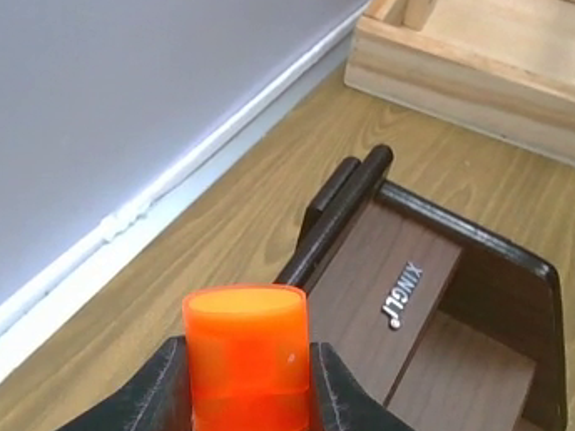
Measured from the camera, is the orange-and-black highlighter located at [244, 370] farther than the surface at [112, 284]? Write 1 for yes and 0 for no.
0
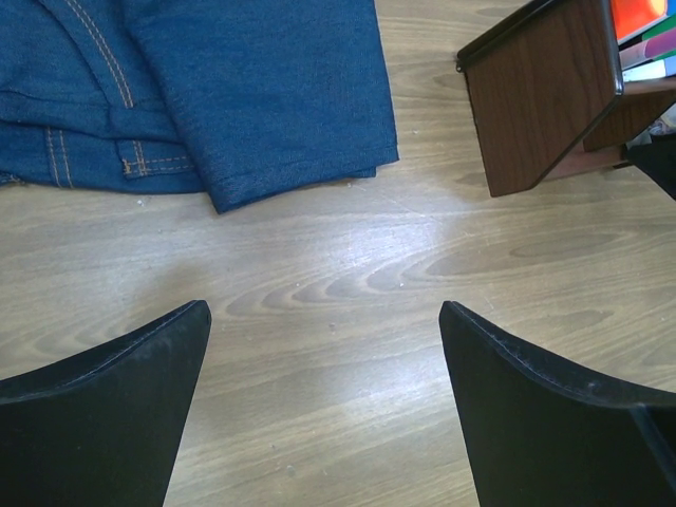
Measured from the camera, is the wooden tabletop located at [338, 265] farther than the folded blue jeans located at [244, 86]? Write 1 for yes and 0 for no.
1
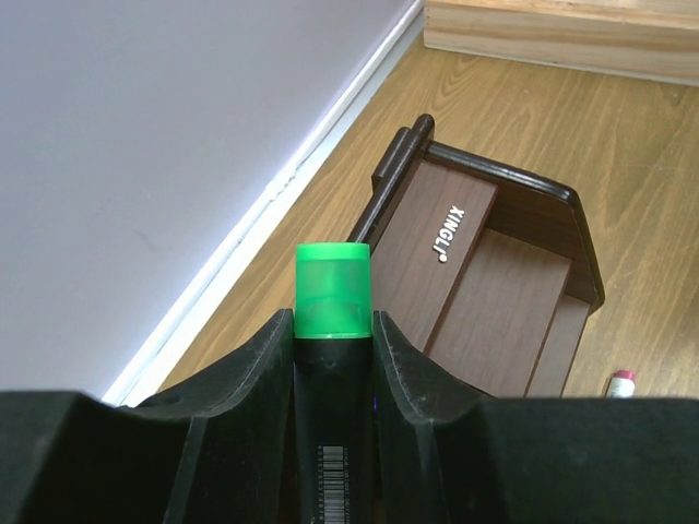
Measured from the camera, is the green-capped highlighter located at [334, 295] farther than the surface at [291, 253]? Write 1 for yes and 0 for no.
0
